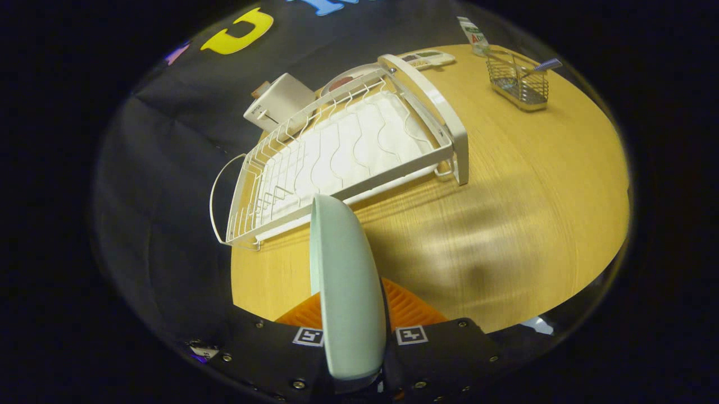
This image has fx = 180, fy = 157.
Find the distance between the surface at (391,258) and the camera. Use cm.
20.4 centimetres
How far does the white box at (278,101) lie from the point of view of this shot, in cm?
32.1 centimetres
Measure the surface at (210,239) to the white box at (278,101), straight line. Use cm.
73.3 centimetres
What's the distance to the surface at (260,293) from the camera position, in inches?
11.9 inches
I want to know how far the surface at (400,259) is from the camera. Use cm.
19.8 centimetres
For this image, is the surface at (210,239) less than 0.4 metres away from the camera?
no
